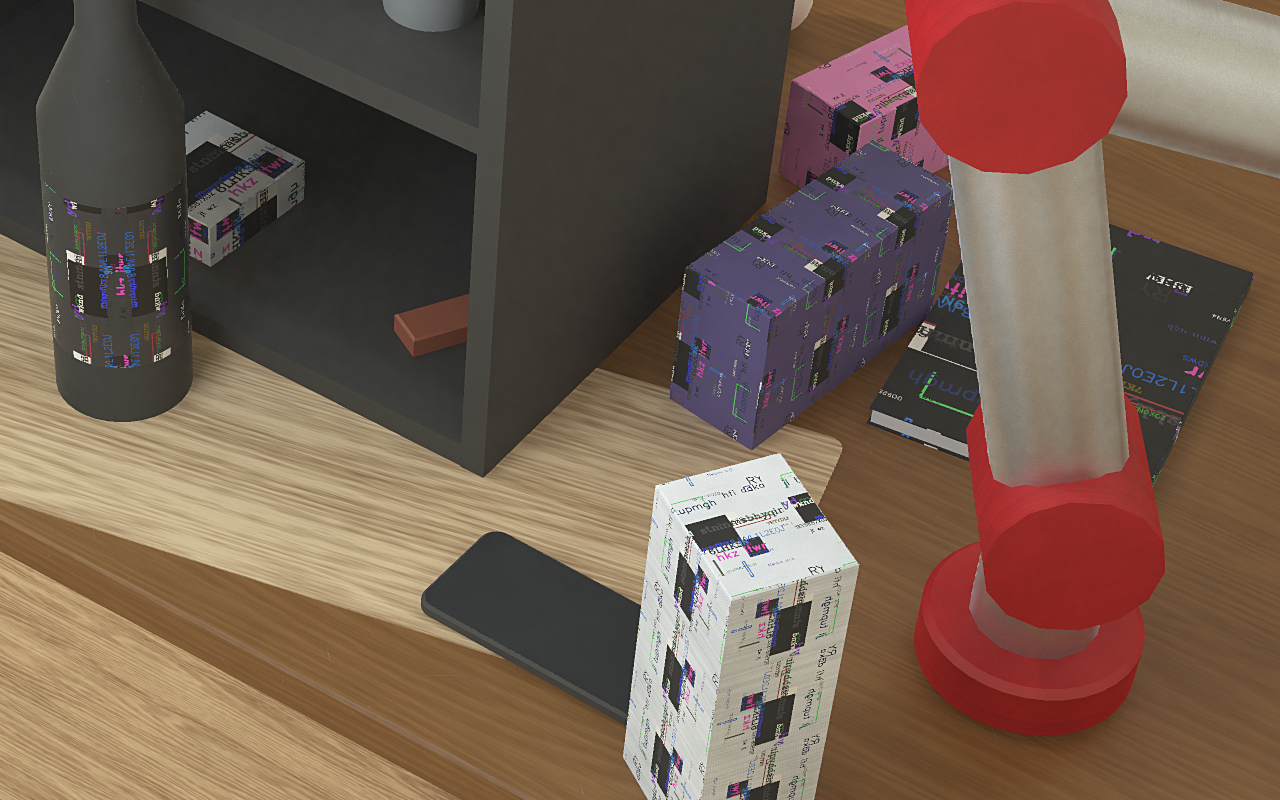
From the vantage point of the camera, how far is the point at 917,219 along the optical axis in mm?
1583

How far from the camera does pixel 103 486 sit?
1501 mm

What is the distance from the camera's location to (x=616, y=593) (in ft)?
4.796

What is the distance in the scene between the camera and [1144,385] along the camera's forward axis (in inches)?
63.68

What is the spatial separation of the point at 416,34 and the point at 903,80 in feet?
1.302

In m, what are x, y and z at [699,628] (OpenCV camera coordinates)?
(0.027, 0.103, 1.255)

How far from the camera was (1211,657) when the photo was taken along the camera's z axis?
1476 mm

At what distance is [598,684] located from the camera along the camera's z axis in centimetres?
141.3

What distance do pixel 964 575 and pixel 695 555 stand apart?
262 mm

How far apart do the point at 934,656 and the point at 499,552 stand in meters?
0.236

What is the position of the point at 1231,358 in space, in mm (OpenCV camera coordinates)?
(353, -25, 1662)

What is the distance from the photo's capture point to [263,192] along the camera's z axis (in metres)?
1.632

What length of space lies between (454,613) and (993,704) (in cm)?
28.0

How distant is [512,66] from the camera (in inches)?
53.17

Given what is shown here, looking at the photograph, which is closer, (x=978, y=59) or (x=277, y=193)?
(x=978, y=59)

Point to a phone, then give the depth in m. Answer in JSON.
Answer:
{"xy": [541, 619], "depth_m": 1.443}

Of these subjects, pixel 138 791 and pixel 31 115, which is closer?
pixel 31 115

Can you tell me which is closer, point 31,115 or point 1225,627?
point 1225,627
